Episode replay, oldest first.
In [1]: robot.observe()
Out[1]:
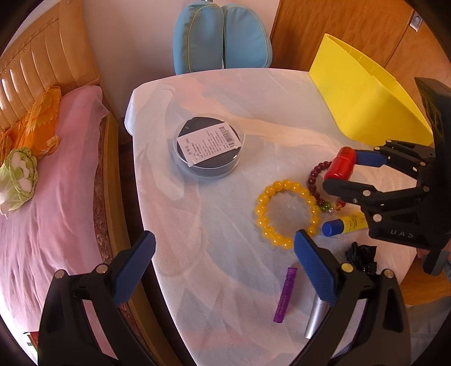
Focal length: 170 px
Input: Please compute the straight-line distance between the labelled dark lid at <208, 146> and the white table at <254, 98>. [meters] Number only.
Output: 0.13
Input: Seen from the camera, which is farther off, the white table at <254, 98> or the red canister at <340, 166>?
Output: white table
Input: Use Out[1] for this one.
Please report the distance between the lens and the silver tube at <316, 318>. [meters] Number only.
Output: 0.12
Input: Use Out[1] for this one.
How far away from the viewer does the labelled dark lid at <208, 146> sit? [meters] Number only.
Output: 0.17
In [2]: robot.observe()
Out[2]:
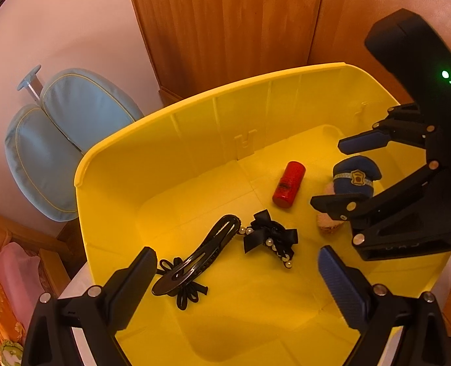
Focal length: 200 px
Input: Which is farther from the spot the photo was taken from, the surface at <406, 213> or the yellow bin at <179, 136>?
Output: yellow bin at <179, 136>
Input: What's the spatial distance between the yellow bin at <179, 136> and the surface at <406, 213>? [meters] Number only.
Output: 0.19
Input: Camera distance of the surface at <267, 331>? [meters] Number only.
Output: 0.17
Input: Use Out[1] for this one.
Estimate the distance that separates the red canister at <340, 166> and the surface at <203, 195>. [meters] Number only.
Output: 0.14
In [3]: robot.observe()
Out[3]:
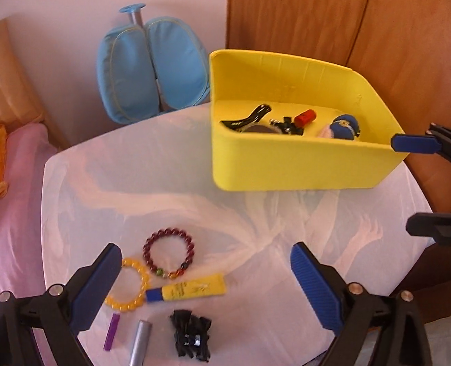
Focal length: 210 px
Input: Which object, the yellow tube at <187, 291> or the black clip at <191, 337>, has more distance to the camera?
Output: yellow tube
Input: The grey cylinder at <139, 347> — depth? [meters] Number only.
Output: 0.18
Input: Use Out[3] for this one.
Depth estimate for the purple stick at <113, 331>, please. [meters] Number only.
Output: 0.19
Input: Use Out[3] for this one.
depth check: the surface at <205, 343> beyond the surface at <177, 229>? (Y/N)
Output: N
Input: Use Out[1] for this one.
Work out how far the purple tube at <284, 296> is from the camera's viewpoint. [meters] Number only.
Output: 0.13
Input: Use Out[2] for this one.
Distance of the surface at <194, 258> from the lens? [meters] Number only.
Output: 0.19
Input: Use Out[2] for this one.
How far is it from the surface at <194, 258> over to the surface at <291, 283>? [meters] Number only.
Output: 0.11
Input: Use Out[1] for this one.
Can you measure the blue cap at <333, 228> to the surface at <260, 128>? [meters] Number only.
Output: 0.15
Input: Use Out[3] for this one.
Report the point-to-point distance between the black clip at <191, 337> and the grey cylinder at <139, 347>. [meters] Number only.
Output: 0.07
